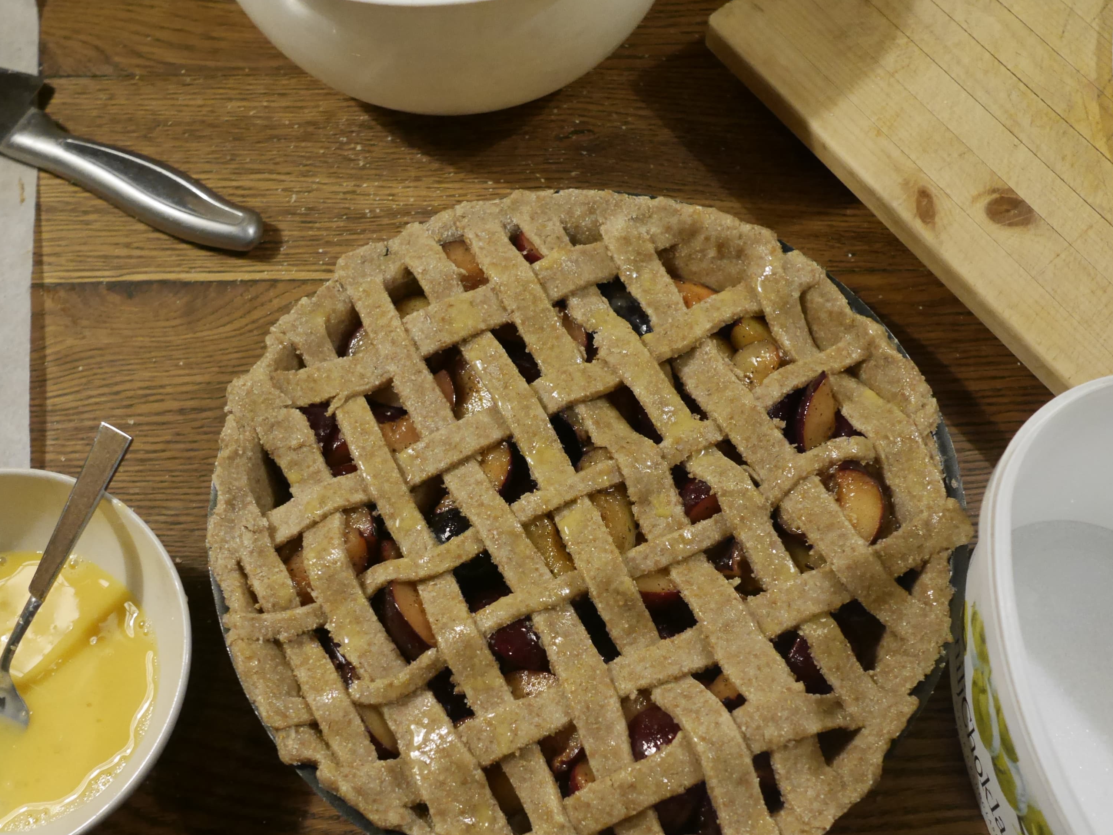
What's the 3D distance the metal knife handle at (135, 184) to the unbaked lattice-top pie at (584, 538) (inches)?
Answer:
10.8 inches
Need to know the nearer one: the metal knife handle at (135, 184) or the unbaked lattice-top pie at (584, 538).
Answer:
the unbaked lattice-top pie
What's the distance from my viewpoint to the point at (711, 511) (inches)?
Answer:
20.1 inches
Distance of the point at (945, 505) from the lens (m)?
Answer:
0.501 metres
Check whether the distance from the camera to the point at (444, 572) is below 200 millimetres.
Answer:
nope
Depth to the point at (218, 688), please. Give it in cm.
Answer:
56.2 centimetres
